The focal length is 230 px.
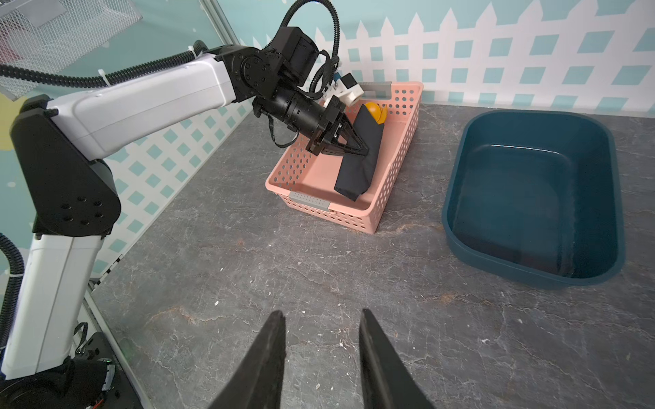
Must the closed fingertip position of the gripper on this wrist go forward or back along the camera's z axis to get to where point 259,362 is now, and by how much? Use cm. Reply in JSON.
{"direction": "back", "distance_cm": 2.7}

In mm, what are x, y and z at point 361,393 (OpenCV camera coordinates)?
(49, 228, 282)

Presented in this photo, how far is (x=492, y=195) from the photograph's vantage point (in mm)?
360

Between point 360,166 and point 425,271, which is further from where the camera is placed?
point 360,166

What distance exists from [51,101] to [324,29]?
0.53 meters

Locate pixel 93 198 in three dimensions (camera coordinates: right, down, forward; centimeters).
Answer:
(-24.7, 0.3, 24.8)

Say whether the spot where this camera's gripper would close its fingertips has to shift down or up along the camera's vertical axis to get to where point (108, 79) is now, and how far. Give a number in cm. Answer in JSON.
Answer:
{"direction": "up", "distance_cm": 16.9}

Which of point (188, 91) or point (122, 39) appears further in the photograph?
point (122, 39)

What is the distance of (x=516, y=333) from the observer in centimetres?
26.8

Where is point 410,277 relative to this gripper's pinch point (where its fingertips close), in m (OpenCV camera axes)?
(0.132, 0.062, 0.242)

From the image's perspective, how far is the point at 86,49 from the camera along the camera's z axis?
415mm

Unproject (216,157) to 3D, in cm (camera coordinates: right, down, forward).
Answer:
(-31.4, -10.8, 68.7)

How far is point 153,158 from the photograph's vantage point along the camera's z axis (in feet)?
2.13

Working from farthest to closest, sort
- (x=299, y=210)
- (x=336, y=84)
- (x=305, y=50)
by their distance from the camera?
(x=299, y=210) > (x=336, y=84) > (x=305, y=50)

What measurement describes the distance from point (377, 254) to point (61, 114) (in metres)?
0.41

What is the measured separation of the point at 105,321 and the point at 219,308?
0.936 feet

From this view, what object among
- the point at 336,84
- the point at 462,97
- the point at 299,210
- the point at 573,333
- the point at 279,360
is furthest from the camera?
the point at 462,97

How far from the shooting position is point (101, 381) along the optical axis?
37.2cm

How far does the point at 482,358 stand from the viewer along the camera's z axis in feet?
0.87

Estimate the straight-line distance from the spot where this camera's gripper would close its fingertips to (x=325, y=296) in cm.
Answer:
28.3

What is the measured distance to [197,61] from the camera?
0.951 ft

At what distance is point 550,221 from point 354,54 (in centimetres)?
50.2

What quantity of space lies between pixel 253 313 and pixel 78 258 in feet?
0.77

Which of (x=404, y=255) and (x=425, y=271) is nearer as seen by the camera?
(x=425, y=271)

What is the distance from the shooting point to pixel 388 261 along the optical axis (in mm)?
359

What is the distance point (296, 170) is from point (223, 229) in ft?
0.68

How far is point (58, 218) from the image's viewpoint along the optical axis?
234 mm
